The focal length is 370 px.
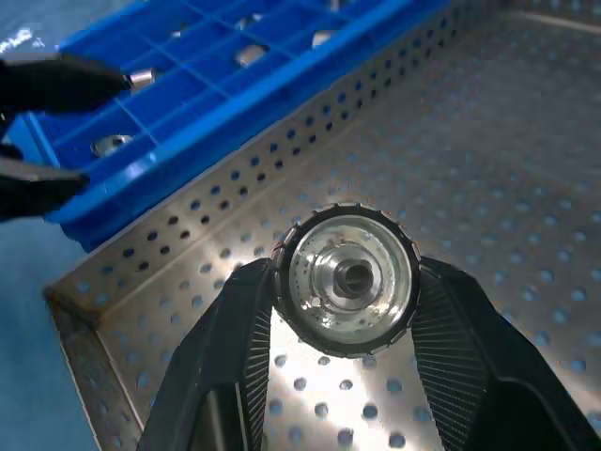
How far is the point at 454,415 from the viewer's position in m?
0.068

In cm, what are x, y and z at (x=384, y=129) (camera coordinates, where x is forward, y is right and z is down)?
(27.8, 6.8, -7.3)

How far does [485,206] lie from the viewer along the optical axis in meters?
0.223

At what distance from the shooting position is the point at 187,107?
0.280 m

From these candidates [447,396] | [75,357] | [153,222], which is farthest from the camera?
[153,222]

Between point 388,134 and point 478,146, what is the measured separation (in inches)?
2.44

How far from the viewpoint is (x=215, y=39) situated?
1.178ft

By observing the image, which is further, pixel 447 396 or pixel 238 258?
pixel 238 258

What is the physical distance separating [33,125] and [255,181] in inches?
6.85

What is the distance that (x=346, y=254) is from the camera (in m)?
0.093

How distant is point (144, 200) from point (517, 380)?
215 mm

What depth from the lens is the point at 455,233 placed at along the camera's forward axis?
217 mm

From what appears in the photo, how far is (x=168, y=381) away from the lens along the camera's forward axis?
6.0cm

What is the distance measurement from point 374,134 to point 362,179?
44mm

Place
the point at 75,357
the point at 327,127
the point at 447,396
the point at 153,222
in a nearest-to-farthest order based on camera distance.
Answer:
the point at 447,396, the point at 75,357, the point at 153,222, the point at 327,127

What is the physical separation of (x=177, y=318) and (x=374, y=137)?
18.5 centimetres

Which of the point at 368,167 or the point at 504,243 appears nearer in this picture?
the point at 504,243

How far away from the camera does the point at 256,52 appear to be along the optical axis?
0.314m

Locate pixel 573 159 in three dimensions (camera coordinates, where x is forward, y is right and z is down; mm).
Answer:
(227, 173, -41)

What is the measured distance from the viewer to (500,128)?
0.838 feet

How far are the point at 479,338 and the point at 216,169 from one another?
0.195 meters

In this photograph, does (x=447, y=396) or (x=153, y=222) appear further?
(x=153, y=222)

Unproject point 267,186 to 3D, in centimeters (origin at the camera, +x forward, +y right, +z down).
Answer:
(26.9, -1.9, -2.8)
